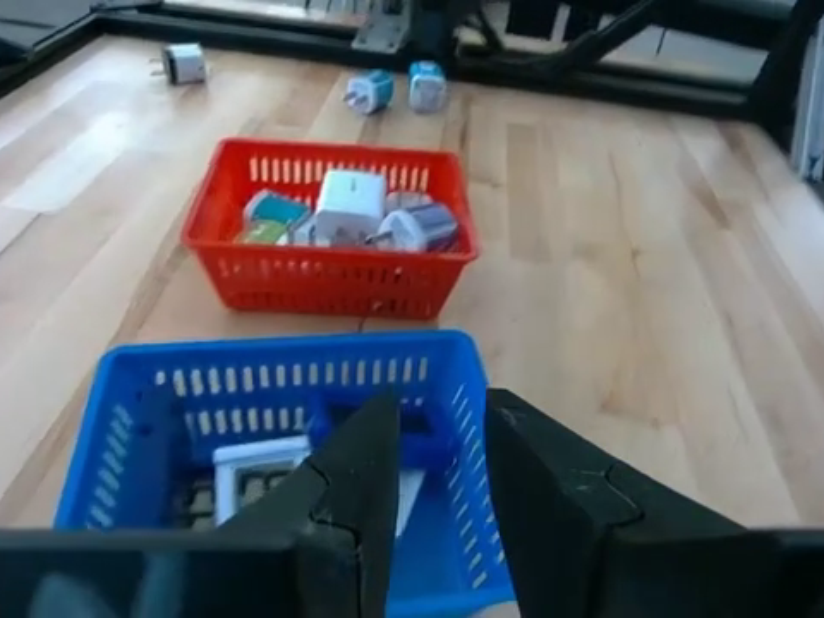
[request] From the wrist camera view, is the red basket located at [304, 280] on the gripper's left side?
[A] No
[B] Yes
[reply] B
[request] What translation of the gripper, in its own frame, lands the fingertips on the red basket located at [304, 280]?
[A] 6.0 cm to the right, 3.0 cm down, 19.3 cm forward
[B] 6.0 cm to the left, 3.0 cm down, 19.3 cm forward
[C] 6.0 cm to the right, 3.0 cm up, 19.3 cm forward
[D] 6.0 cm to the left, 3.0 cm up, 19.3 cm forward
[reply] B
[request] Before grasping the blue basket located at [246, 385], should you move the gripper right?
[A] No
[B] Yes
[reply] A
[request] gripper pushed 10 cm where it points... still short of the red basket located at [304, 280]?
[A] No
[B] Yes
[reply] B
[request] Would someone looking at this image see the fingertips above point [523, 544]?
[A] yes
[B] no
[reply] A
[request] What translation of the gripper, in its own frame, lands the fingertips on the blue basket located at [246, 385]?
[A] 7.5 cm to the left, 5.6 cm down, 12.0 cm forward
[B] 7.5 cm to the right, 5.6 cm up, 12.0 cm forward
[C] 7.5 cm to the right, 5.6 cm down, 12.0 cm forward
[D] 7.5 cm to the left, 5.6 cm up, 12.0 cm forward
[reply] A
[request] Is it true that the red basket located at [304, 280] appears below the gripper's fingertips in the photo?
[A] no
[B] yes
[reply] A
